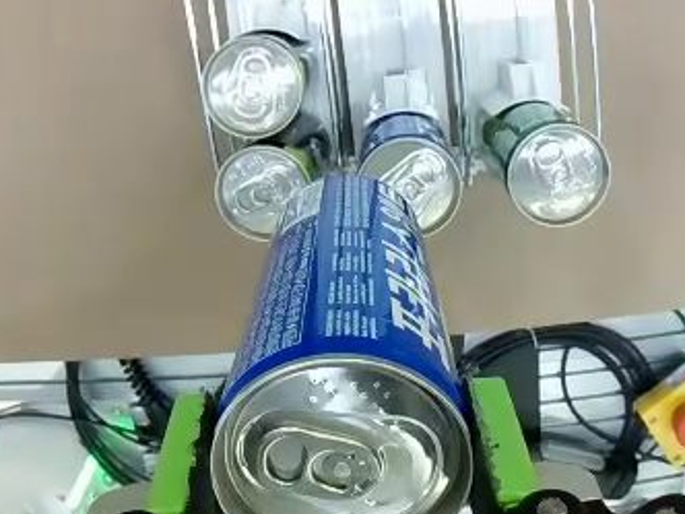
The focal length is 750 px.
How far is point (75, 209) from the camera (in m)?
0.54
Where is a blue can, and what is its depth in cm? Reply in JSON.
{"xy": [341, 457], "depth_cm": 12.8}
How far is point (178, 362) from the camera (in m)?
0.74
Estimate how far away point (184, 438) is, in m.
0.13
